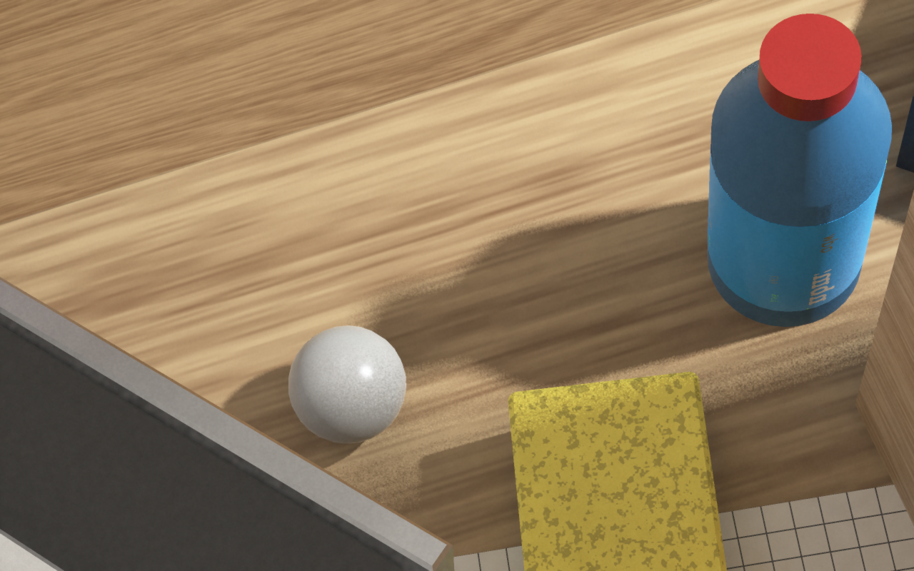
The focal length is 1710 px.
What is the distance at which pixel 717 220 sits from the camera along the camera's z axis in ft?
1.942

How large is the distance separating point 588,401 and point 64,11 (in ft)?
3.865

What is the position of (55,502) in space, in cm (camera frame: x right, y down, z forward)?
(-12.6, 6.8, 53.8)

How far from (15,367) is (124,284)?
227 millimetres

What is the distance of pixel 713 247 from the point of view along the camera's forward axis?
617 millimetres

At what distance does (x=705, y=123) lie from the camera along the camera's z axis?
2.205 ft

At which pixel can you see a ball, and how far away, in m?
[347,384], 0.602 m

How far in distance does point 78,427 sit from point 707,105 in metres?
0.314

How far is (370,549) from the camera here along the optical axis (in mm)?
396

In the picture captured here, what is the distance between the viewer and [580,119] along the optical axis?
679 mm

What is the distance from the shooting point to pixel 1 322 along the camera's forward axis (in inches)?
16.86

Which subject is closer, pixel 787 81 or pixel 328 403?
pixel 787 81

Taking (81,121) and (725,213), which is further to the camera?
(81,121)

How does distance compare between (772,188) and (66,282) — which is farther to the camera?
(66,282)

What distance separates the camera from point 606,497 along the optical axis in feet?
1.888

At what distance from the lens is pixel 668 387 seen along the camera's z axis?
1.930 ft

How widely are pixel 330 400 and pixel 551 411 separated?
78 mm

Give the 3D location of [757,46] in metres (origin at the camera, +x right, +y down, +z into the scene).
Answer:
(0.120, -0.095, 0.683)
